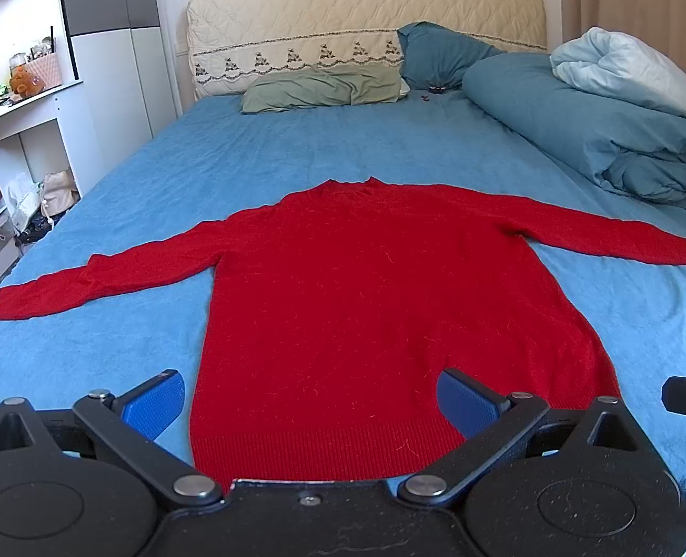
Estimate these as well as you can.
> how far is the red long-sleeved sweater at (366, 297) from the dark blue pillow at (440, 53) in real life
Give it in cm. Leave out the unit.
148.6
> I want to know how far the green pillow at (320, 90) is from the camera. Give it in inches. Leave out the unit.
52.3
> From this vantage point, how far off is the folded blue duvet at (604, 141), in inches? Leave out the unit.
25.3
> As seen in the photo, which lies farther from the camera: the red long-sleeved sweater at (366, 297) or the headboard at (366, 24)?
headboard
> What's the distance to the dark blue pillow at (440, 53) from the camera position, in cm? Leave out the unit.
146.8
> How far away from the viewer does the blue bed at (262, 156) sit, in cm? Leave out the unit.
89.8
